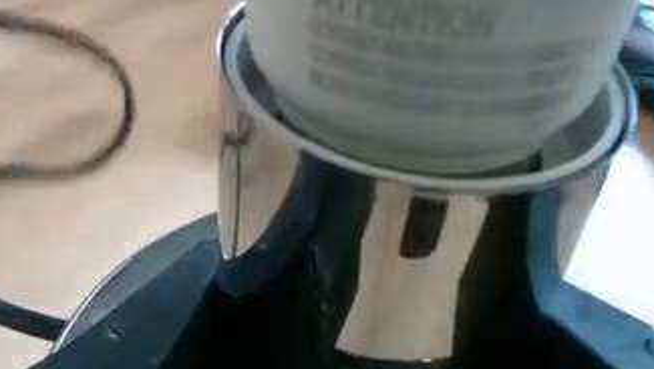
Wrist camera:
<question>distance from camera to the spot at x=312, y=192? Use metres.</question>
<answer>Maybe 0.064 meters.</answer>
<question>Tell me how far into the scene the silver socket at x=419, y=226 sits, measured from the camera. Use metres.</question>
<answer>The silver socket at x=419, y=226 sits about 0.063 meters away.</answer>
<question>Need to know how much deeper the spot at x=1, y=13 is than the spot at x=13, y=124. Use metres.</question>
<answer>The spot at x=1, y=13 is farther by 0.064 meters.</answer>
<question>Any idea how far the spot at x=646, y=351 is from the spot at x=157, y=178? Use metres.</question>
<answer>Roughly 0.267 meters.</answer>
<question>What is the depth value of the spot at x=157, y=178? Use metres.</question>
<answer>Roughly 0.310 meters.</answer>
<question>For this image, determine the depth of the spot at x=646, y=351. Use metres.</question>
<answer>Depth: 0.071 meters.</answer>
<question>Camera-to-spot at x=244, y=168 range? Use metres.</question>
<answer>Around 0.069 meters.</answer>
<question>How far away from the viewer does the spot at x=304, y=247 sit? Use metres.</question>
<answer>Looks like 0.068 meters.</answer>
